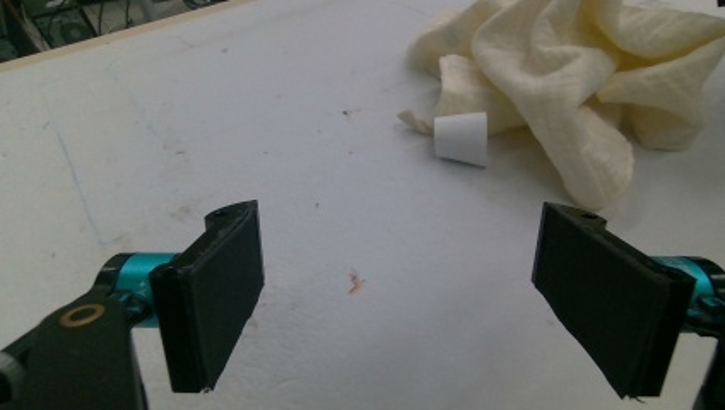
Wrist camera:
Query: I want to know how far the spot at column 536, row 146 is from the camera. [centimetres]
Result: about 23.9 centimetres
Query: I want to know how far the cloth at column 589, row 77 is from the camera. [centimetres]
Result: about 19.4 centimetres
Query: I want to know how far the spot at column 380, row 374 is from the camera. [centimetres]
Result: about 14.8 centimetres
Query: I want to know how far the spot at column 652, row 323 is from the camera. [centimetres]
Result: about 6.5 centimetres
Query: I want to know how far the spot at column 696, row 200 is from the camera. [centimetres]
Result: about 20.5 centimetres
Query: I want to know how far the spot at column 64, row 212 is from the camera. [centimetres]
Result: about 21.1 centimetres
